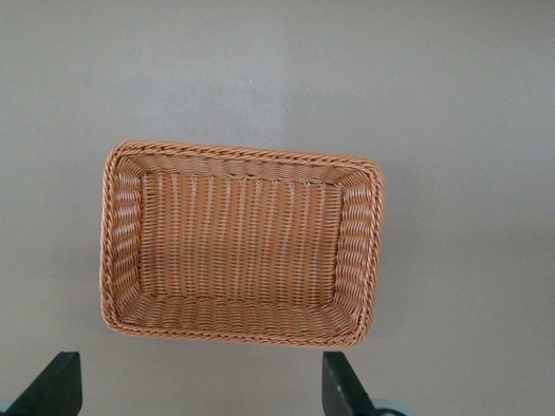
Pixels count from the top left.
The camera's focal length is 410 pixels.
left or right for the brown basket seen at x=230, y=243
Right, judging by the image.
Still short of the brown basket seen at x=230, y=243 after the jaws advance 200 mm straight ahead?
Yes
